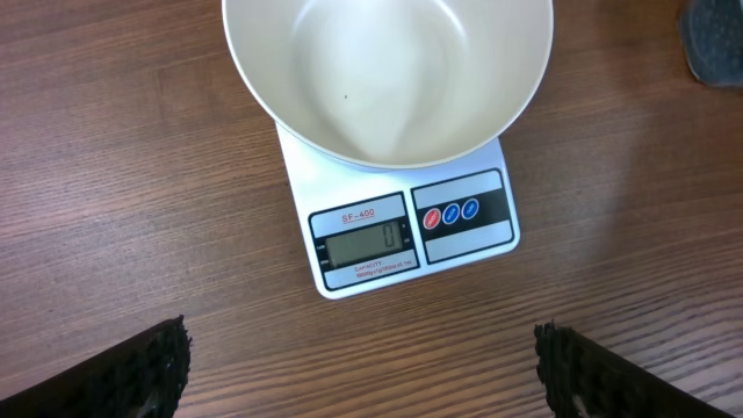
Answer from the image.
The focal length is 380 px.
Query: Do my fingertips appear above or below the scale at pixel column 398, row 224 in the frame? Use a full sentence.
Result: In the frame, the fingertips are below the scale at pixel column 398, row 224.
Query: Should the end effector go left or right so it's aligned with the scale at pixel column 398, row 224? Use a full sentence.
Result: With respect to the fingers, the scale at pixel column 398, row 224 is located on the right.
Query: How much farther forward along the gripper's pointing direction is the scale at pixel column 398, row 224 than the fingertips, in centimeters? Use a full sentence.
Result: Moving straight along its axis, the tool tip reaches the level of the scale at pixel column 398, row 224 after 16.1 centimeters.
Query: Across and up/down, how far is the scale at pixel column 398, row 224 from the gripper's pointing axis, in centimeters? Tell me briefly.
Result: Shift 1.9 centimeters right and 5.3 centimeters down.
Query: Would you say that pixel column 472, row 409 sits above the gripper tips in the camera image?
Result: No.
